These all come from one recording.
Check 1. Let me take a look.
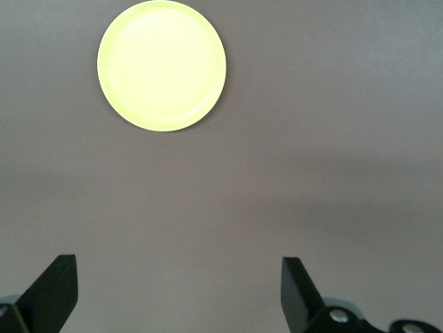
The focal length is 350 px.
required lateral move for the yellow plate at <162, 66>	left
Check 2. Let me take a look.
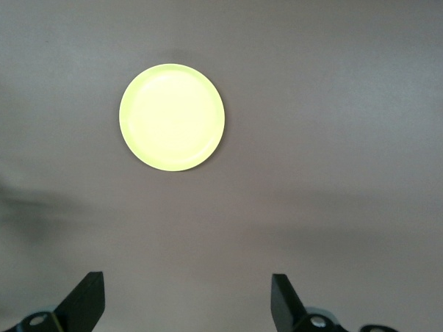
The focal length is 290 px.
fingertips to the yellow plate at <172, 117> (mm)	386
